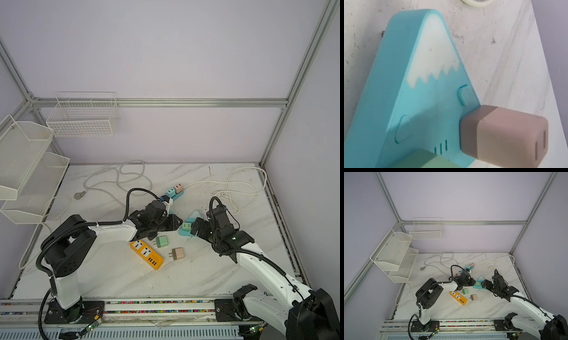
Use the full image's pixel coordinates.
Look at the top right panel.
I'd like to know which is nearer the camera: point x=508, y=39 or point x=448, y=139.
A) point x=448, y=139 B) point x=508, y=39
A

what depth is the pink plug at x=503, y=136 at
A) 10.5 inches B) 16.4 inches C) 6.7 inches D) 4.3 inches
C

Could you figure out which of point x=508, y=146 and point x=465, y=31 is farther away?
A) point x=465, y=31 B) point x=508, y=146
A

